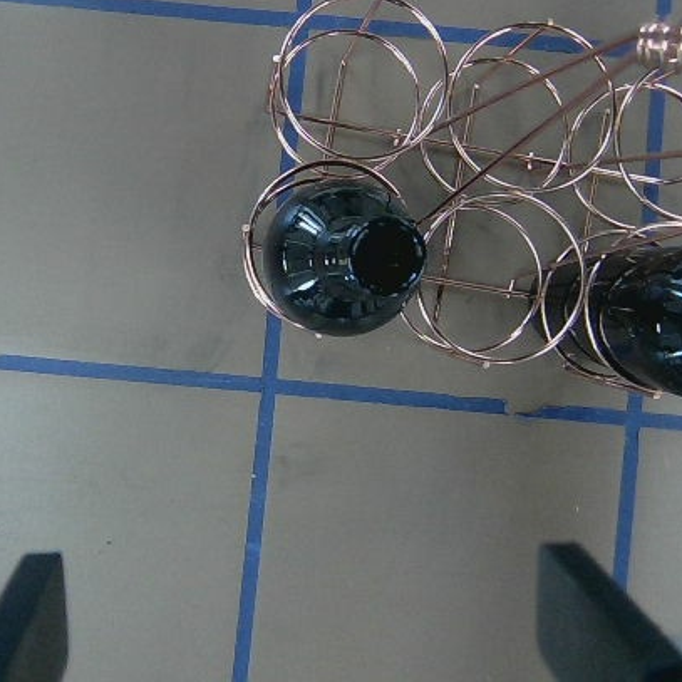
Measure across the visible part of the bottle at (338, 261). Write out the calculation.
Real size: about 7.0 cm
Edges: (306, 327), (376, 187)
Apparent size = sqrt((376 - 306)^2 + (327 - 187)^2) = 157 px
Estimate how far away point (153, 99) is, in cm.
50.4
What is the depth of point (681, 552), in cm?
49.8
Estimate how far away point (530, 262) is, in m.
0.50
